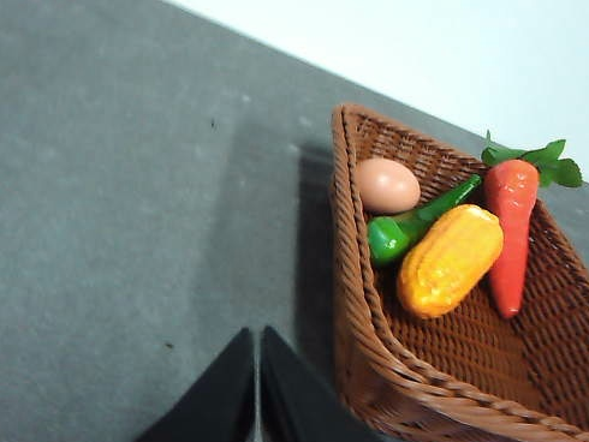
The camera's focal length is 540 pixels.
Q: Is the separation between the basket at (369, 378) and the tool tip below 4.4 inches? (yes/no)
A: no
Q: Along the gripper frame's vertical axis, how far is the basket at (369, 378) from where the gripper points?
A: 3.4 inches down
